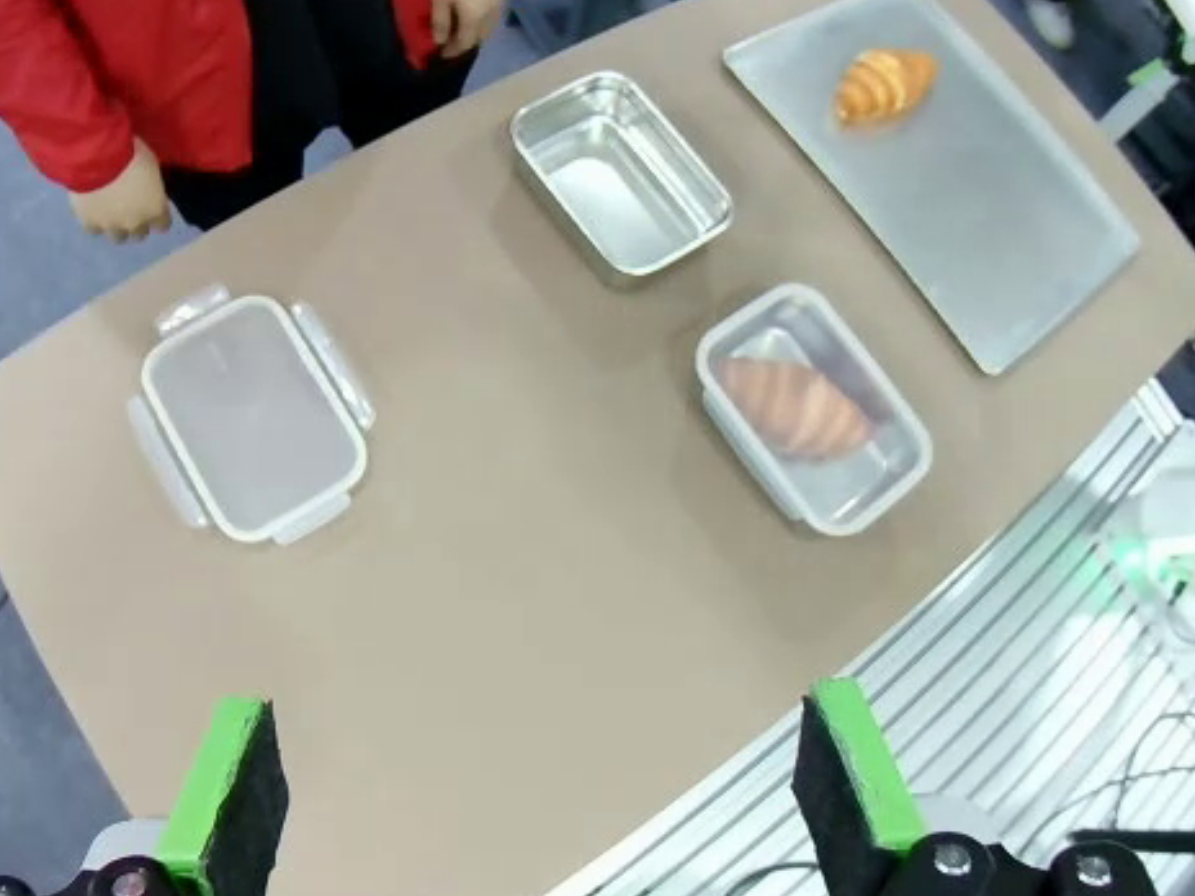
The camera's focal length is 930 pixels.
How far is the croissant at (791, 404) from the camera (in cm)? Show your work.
Actual size ≈ 11.3 cm
Opposite edges: (746, 358), (842, 455)
Apparent size = √((842 - 746)² + (455 - 358)²) = 136 px
Depth = focal length × actual size / apparent size = 930 × 11.3 / 136 = 77.3 cm
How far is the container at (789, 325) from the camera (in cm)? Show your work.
Actual size ≈ 19.5 cm
Opposite edges: (733, 314), (886, 512)
Apparent size = √((886 - 733)² + (512 - 314)²) = 250 px
Depth = focal length × actual size / apparent size = 930 × 19.5 / 250 = 72.5 cm
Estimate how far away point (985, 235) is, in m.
0.835
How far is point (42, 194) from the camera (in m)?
1.678
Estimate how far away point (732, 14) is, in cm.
88.1
